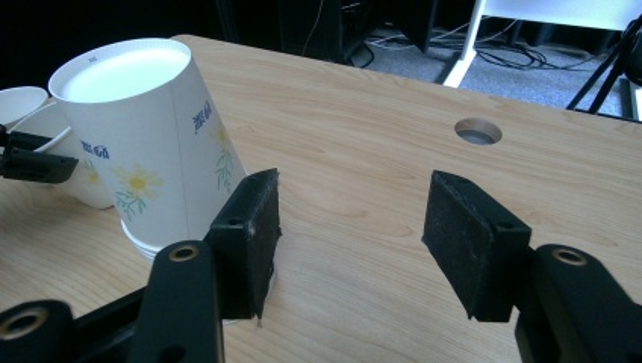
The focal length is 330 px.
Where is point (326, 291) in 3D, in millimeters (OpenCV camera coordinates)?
(4, 81, 241)

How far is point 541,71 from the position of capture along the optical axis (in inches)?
63.63

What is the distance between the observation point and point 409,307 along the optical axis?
0.229m

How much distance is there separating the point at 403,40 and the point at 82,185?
79.20 inches

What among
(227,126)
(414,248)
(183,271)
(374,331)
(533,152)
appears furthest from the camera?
(227,126)

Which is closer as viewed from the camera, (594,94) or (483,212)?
(483,212)

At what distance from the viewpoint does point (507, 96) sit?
1479 mm

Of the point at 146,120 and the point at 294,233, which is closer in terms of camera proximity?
the point at 146,120

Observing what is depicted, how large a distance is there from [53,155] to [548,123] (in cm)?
48.1

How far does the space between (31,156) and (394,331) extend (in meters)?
0.284

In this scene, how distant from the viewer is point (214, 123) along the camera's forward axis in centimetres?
14.8

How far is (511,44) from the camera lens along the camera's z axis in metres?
1.809

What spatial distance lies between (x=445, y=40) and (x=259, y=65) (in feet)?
5.642

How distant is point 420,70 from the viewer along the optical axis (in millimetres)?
1700

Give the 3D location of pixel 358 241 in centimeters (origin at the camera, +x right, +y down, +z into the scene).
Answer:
(3.1, 5.0, 27.1)

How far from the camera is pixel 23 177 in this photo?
241mm

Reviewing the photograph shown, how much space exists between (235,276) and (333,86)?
1.330 feet

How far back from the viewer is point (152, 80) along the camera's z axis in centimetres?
12.7

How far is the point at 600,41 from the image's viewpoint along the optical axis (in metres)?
1.657

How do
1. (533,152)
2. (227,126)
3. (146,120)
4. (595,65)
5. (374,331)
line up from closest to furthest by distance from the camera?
(146,120) < (374,331) < (533,152) < (227,126) < (595,65)

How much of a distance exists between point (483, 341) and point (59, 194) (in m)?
0.395

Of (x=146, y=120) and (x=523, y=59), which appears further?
(x=523, y=59)

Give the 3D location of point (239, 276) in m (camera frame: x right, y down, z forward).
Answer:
(-0.018, 0.021, 0.074)
